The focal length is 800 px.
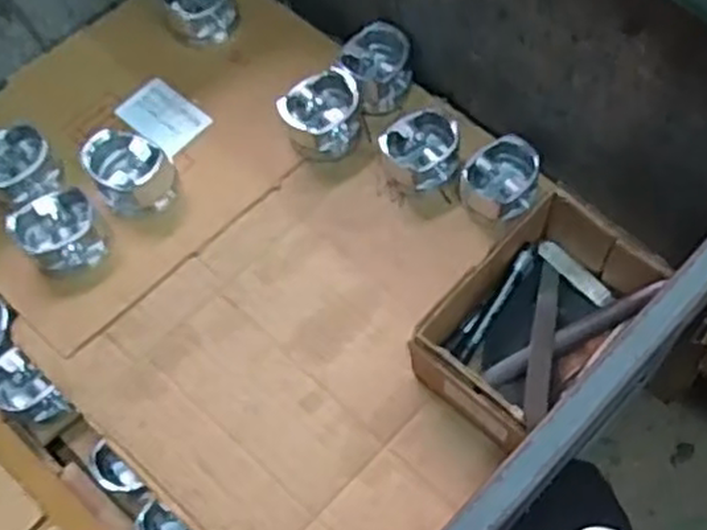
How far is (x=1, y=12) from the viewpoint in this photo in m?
0.907

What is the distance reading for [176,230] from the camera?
83.8cm

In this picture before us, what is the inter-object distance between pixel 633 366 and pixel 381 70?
0.531m

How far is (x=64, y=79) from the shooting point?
0.927 m

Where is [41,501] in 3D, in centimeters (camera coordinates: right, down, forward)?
(-26.4, 20.6, 71.6)

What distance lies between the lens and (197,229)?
0.837 meters

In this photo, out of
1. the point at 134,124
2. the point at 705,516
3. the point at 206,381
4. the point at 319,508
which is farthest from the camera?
the point at 705,516

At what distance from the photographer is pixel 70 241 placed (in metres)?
0.805

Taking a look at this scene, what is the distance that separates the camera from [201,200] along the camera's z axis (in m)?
0.852

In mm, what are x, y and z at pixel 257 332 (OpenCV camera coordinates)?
(-88, 66, 779)

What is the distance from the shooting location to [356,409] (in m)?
0.731

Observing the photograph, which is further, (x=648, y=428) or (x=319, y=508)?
(x=648, y=428)

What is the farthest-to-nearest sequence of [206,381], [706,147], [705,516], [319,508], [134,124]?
[705,516] → [134,124] → [206,381] → [319,508] → [706,147]

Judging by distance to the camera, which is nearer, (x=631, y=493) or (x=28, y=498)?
(x=28, y=498)

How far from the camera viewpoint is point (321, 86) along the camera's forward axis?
84.2 centimetres

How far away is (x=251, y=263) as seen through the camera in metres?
0.813

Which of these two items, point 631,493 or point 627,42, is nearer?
point 627,42

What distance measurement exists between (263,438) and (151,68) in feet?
1.443

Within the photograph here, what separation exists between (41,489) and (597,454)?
672mm

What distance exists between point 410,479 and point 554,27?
0.400 m

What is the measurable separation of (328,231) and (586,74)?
294mm

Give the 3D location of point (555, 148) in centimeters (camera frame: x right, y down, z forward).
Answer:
(19.5, -11.0, 76.7)

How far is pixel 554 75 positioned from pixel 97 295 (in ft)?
1.541
